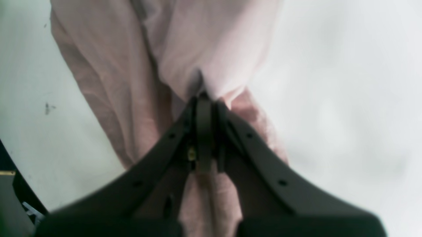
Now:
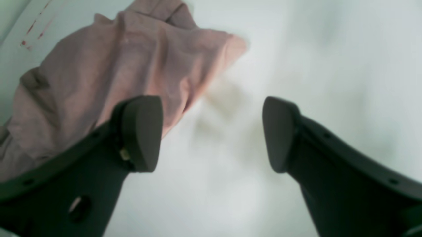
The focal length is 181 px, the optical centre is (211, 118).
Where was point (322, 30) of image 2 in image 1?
out of view
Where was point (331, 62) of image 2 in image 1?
out of view
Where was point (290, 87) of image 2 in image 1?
out of view
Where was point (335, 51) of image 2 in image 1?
out of view
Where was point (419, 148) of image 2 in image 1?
out of view
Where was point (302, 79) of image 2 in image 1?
out of view
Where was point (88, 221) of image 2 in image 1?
on the gripper
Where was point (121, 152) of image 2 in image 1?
on the gripper
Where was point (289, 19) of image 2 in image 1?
out of view
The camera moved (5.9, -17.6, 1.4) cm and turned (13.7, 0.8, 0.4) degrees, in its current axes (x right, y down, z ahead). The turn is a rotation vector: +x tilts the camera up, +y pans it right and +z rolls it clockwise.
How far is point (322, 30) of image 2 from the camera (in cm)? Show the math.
In image 1: out of view, so can't triangulate
Estimated depth ~ 17.2 cm
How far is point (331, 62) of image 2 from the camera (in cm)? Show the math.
In image 1: out of view, so can't triangulate
Estimated depth ~ 16.1 cm
